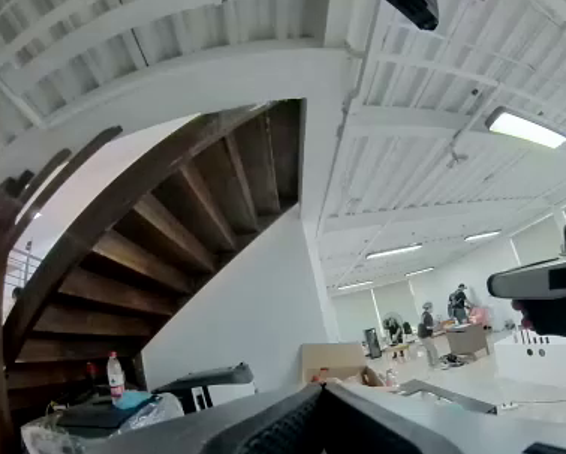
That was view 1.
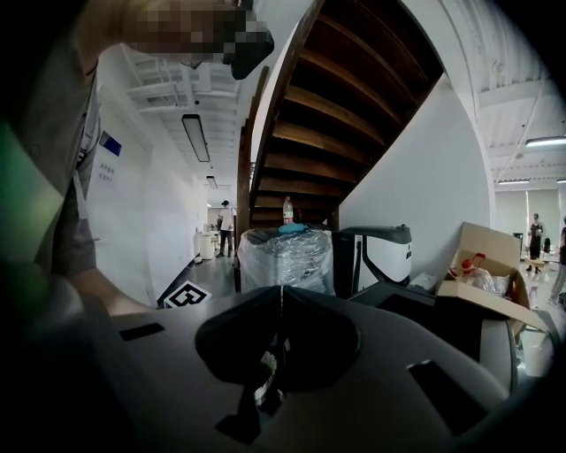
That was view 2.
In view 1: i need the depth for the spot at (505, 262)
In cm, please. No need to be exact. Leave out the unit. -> 404
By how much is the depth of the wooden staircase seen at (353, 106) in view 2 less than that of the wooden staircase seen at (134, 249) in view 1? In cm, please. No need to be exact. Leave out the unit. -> 44
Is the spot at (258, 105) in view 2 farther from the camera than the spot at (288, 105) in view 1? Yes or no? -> no
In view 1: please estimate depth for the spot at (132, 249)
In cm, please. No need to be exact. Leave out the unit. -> 124
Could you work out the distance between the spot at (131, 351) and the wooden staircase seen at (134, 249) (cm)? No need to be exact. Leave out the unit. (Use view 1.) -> 117
